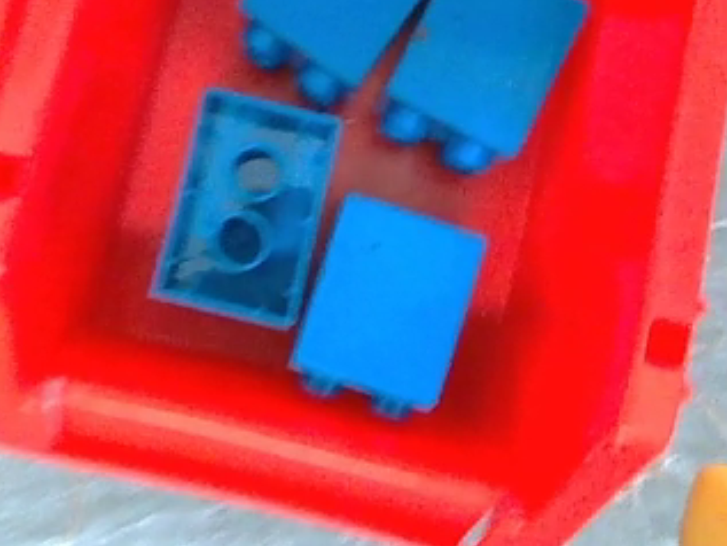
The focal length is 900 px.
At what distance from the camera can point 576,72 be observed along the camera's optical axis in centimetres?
20.6

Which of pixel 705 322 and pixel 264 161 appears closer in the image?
pixel 264 161

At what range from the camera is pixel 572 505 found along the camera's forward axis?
0.171 m

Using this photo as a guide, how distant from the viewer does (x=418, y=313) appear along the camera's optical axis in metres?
0.193

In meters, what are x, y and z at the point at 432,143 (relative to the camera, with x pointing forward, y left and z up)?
(0.222, -0.017, 0.032)

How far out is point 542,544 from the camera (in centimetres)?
18.5

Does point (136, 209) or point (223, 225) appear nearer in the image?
point (223, 225)

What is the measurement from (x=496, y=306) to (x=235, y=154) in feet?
0.250

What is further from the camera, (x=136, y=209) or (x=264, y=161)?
(x=136, y=209)

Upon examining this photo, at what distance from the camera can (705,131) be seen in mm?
152

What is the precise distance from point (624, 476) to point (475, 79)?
8.5 centimetres

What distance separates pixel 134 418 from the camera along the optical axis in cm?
17.7

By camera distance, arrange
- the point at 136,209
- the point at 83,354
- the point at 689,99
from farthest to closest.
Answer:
the point at 136,209 → the point at 83,354 → the point at 689,99

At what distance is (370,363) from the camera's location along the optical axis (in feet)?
0.631

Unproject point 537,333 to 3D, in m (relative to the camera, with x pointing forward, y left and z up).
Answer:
(0.200, -0.037, -0.013)

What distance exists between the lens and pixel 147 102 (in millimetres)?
212

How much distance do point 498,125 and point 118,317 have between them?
102 millimetres

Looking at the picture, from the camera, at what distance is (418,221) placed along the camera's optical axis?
0.628ft

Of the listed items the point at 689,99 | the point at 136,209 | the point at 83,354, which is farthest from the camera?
the point at 136,209

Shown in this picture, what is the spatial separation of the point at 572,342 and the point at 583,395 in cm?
1.3

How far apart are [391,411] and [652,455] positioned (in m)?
0.059

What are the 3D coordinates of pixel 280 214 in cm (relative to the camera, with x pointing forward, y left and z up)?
(19.7, 1.8, 1.3)

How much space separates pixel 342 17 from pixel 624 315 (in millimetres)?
84
